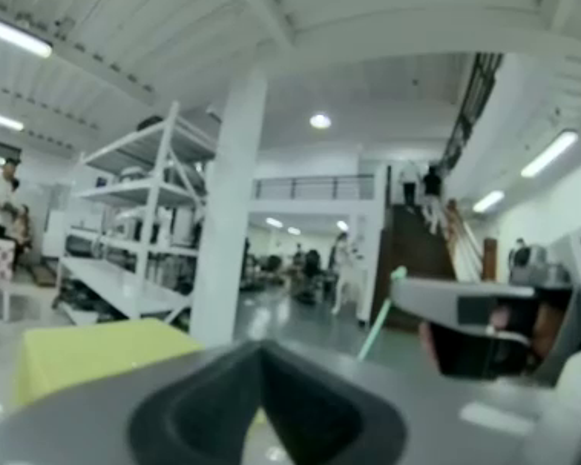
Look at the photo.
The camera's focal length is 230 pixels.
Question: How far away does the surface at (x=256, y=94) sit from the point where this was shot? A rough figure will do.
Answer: 175 cm

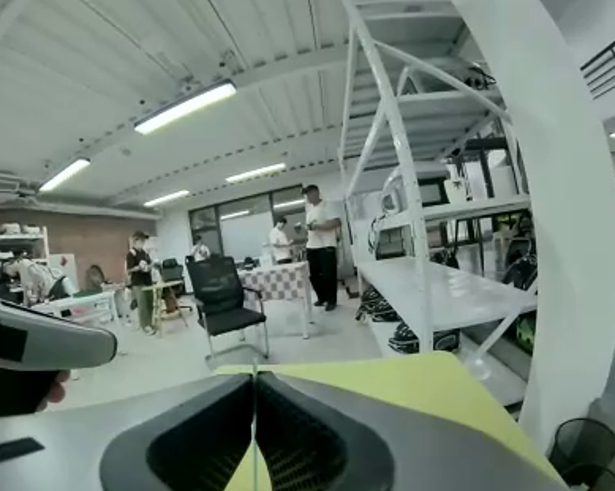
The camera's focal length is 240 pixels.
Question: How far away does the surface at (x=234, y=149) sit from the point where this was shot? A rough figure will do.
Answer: 398 cm

